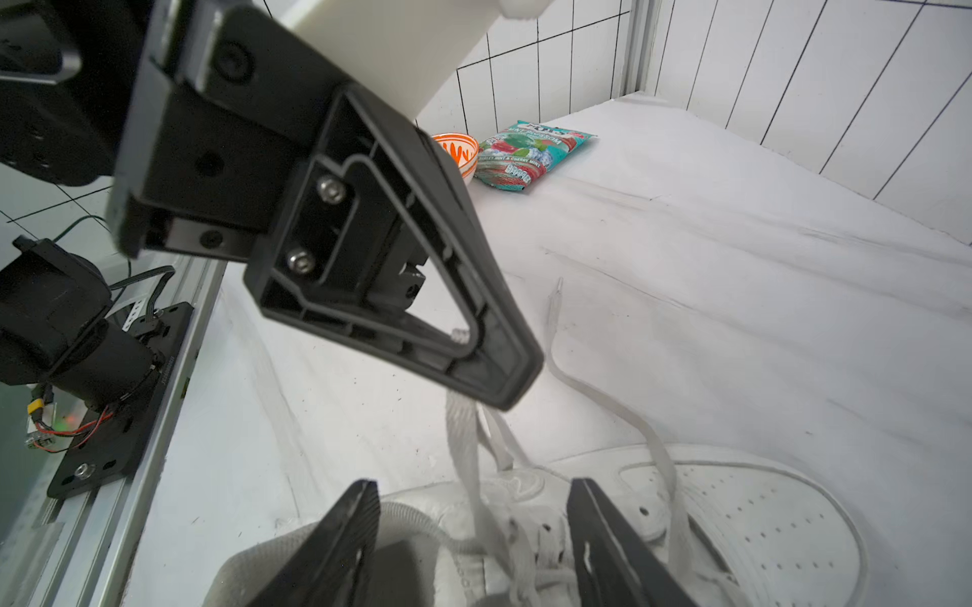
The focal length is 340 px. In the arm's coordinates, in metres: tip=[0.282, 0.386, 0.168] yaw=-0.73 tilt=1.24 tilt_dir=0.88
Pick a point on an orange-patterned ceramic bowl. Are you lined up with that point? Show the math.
Orange-patterned ceramic bowl: pixel (460, 144)
Spot straight below the gripper: (506, 583)
Error right in the image ≈ -0.028 m
Error up in the image ≈ 0.432 m
Image right, in the arm's axes = (cos(yaw), sin(yaw)) = (cos(-0.73), sin(-0.73)) = (0.745, -0.667)
Image up, in the arm's axes = (-sin(yaw), cos(yaw)) = (0.667, 0.745)
Move = error right × image right + error up × image up = -0.028 × (0.745, -0.667) + 0.432 × (0.667, 0.745) = (0.267, 0.341) m
Target = tip + move = (0.282, 0.386) + (0.267, 0.341) = (0.549, 0.727) m
Length of the move = √(0.267² + 0.341²) = 0.433 m
Lined up (within 0.02 m)? 0.433 ≥ 0.02, so no
